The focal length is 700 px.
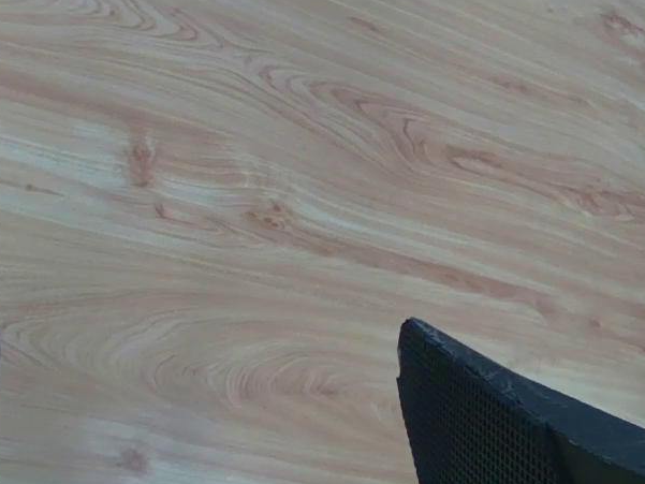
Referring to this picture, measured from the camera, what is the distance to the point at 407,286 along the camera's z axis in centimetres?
48.4

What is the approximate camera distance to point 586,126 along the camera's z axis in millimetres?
629

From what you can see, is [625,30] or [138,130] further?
[625,30]

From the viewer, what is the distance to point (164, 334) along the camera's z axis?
385 millimetres

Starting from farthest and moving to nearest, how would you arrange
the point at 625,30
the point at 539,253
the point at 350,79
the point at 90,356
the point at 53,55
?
the point at 625,30 > the point at 539,253 > the point at 350,79 > the point at 53,55 > the point at 90,356

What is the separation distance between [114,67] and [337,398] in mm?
245

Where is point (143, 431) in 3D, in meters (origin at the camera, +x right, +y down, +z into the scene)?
(-0.097, 0.102, 0.364)

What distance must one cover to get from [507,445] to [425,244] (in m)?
0.404

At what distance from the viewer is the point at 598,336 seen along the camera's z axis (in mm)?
568

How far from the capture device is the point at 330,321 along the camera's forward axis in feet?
1.461

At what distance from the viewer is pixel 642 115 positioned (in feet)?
2.211

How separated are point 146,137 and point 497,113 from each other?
0.294 m

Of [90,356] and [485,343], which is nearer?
[90,356]

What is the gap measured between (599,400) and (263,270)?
0.282 m

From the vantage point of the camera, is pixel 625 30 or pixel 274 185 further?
pixel 625 30

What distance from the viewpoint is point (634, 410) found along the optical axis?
1.859ft

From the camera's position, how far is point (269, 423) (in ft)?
1.329

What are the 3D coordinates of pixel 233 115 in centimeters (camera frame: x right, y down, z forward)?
(-5.9, -8.2, 44.7)

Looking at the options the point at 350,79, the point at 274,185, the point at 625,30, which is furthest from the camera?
the point at 625,30

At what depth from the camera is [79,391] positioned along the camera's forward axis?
1.153 ft

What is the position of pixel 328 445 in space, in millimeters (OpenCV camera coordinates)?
(2, 122, 422)

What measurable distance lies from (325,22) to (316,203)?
14.1cm

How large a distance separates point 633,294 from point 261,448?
1.157 feet
